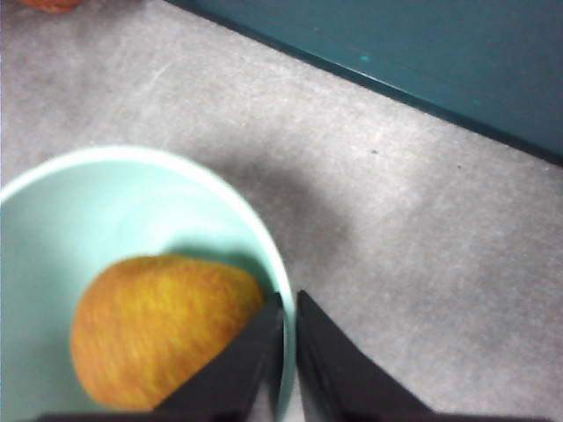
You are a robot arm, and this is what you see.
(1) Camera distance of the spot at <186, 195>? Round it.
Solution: 15 cm.
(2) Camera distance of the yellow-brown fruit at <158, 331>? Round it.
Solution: 12 cm.
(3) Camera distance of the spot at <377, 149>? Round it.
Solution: 17 cm.
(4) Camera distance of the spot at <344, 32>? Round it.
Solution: 18 cm.
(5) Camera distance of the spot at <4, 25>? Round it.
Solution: 21 cm.
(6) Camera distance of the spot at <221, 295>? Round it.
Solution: 13 cm.
